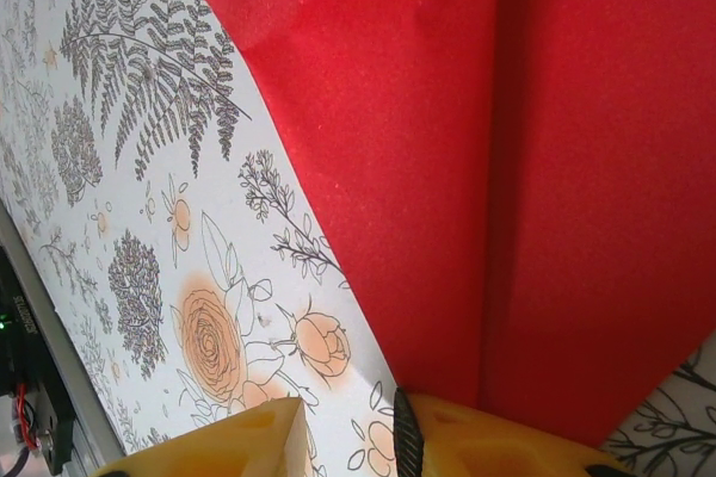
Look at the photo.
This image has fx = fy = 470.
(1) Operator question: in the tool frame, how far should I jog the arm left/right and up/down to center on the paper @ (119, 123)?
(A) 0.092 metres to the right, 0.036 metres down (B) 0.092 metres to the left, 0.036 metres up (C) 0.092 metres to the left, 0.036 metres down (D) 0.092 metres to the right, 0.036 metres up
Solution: B
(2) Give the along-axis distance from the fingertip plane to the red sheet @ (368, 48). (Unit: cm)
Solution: 1.4 centimetres
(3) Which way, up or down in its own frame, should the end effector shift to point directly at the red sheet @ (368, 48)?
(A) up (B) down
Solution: A
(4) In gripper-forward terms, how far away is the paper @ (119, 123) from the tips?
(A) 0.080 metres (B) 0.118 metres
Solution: B
